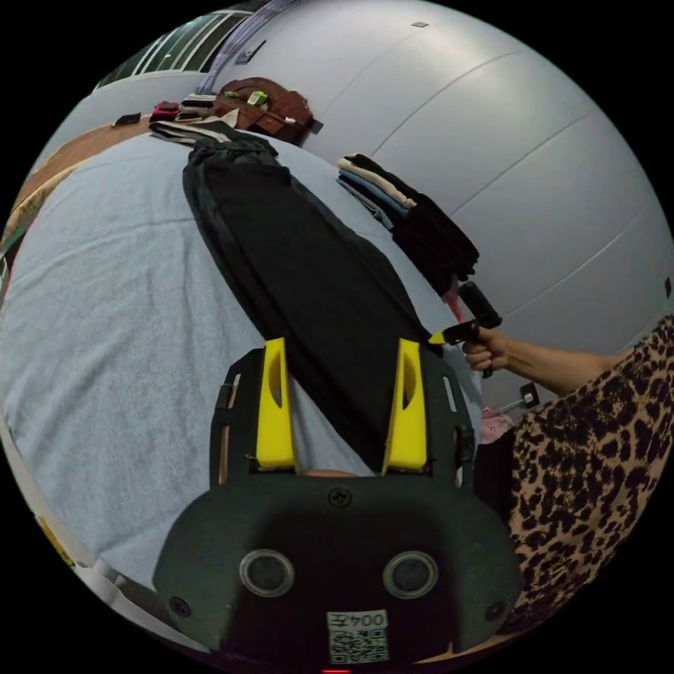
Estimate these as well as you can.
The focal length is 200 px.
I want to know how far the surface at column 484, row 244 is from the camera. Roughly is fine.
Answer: Approximately 70 cm.
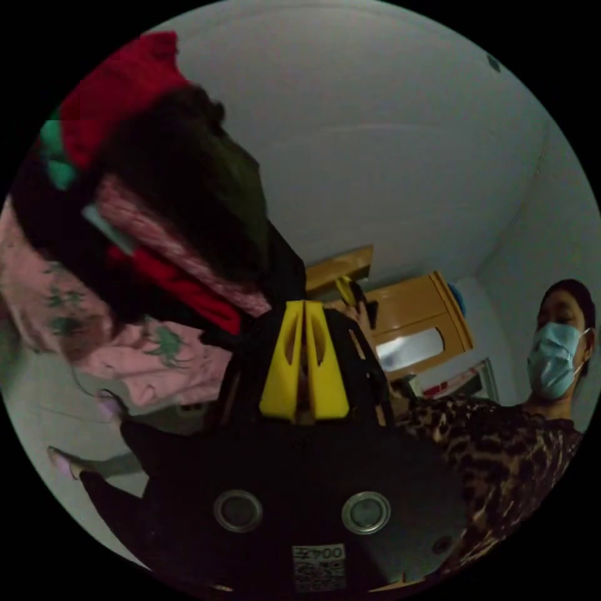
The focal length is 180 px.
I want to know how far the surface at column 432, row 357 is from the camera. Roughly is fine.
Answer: Approximately 93 cm.
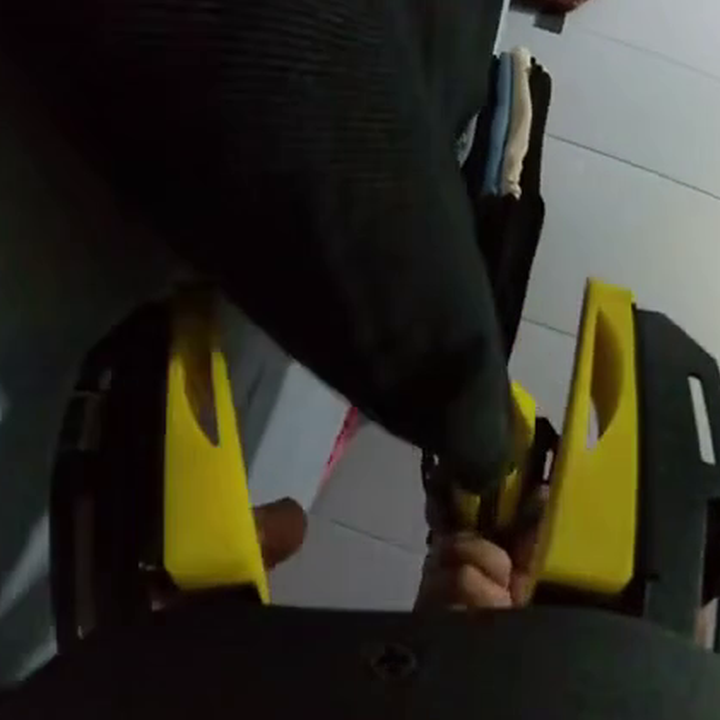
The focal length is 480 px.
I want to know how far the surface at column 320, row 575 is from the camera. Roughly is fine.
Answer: Approximately 94 cm.
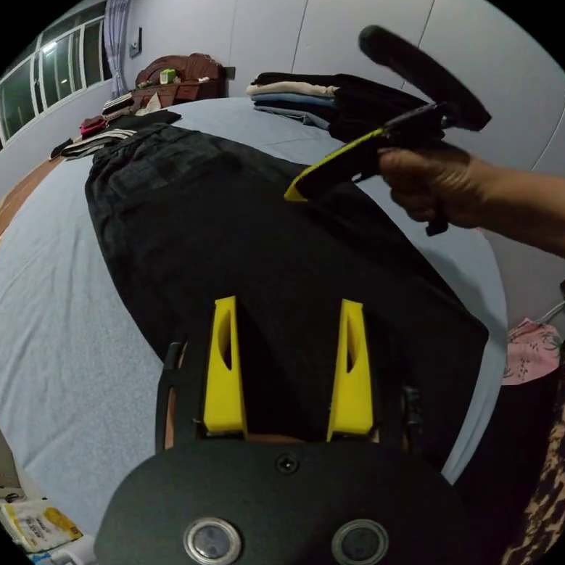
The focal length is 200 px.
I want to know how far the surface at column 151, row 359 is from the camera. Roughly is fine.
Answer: Approximately 14 cm.
